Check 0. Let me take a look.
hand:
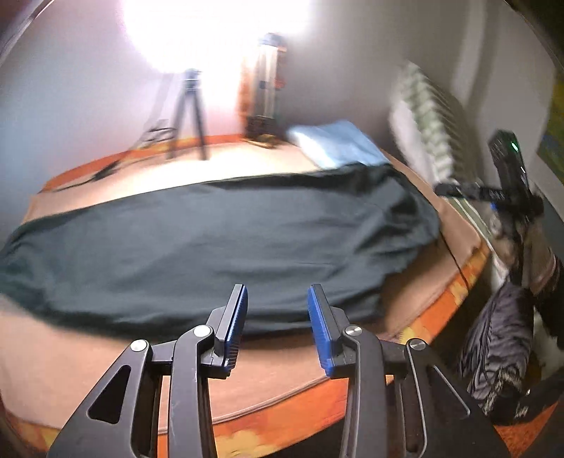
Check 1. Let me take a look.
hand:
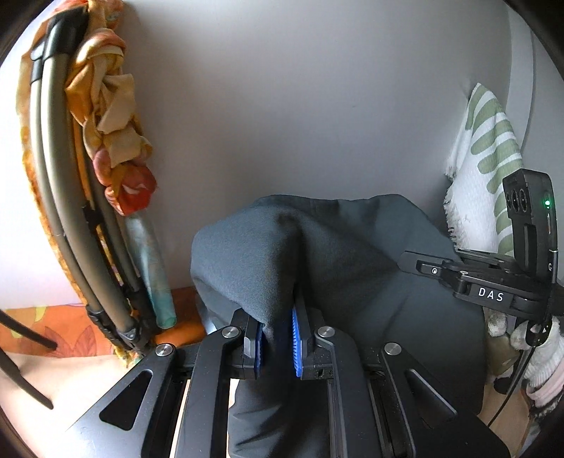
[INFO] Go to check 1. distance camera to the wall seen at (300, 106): 0.17 meters
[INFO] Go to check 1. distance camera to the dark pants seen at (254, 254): 0.10 meters
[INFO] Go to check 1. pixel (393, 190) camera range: 0.29 meters
